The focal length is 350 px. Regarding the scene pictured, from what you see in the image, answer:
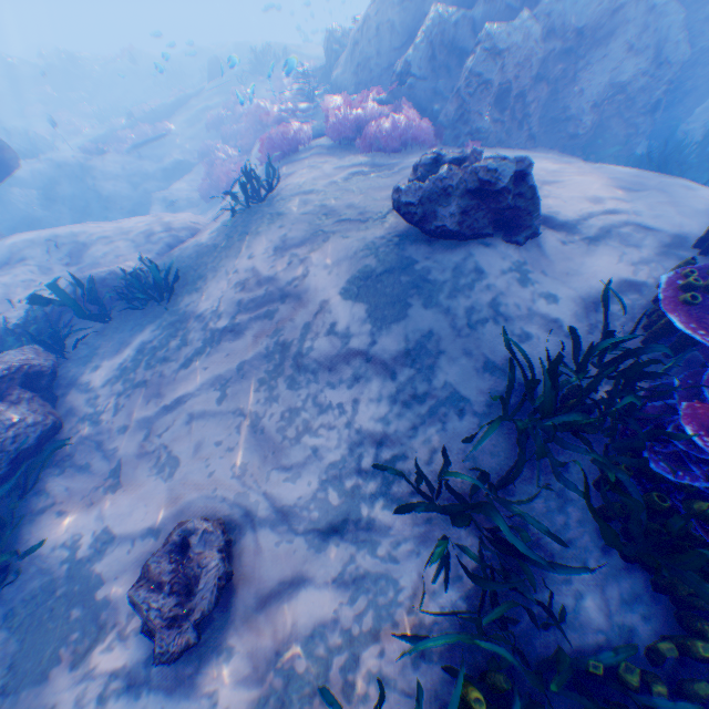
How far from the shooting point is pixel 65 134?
2286cm

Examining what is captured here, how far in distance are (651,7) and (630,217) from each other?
7144mm

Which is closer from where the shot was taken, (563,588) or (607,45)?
(563,588)

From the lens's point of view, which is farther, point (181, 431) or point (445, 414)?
point (181, 431)

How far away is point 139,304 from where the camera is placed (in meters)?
7.46

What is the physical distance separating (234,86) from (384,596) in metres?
26.5

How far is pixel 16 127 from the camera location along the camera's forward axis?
2211cm

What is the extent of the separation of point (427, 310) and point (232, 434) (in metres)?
3.09

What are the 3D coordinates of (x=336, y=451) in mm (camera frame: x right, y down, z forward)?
(-223, 1185, 4332)

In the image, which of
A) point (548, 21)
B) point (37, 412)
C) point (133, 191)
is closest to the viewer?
point (37, 412)

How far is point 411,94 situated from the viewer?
31.2 feet

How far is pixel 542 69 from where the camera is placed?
8758mm

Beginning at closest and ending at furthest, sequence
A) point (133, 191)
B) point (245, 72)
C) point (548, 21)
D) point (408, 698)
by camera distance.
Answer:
point (408, 698) < point (548, 21) < point (133, 191) < point (245, 72)

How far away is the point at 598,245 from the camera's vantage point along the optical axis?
5.13m

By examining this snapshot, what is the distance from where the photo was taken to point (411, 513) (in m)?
3.91

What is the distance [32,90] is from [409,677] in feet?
131

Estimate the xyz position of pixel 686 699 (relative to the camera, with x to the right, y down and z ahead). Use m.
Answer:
(2.71, 2.82, 2.89)

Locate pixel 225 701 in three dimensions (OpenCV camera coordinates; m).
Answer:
(-1.15, 3.09, 3.15)

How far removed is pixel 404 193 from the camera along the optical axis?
16.2 ft

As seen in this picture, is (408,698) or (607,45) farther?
(607,45)

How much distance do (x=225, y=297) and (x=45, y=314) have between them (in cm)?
439

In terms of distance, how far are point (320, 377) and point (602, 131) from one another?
35.4ft

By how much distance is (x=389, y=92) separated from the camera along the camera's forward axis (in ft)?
31.6
